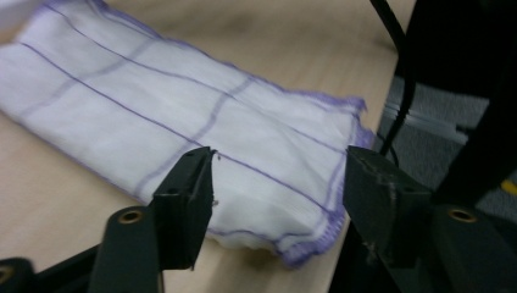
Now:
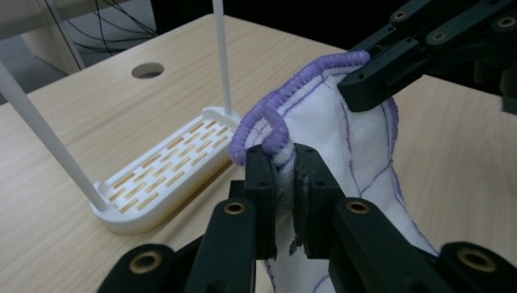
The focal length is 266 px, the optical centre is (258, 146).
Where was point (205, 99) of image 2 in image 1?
out of view
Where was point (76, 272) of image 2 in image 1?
out of view
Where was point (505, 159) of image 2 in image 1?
[367, 15]
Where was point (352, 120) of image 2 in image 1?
moved
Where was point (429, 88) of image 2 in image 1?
out of view
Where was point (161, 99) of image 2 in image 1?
out of view
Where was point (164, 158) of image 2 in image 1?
out of view
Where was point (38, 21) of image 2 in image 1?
out of view
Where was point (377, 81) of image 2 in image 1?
moved
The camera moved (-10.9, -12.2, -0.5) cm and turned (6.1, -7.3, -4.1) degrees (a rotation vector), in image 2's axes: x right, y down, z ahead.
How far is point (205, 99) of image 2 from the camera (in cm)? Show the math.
Match in image 1: out of view, so can't triangulate
Estimated depth ≈ 36.1 cm
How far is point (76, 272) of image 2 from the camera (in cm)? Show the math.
Match in image 1: out of view, so can't triangulate
Estimated depth ≈ 20.3 cm
